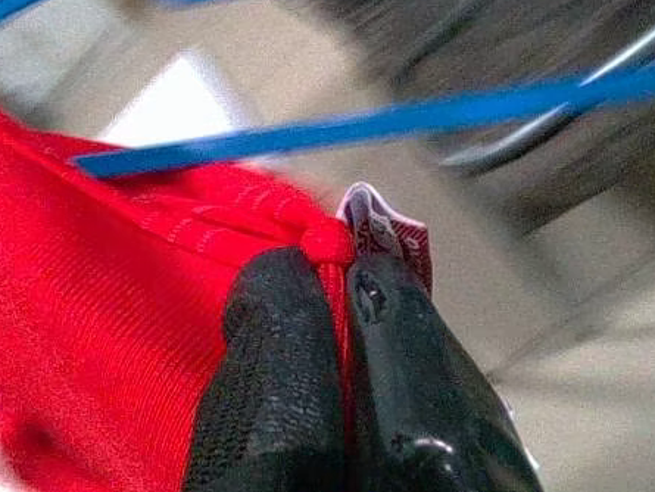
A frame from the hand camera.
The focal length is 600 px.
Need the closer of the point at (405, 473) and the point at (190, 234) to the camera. The point at (405, 473)
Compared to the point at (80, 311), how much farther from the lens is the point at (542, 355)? 32.4 inches
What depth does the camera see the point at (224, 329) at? 3.1 inches
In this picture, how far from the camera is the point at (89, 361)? 3.8 inches
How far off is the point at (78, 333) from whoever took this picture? 3.8 inches
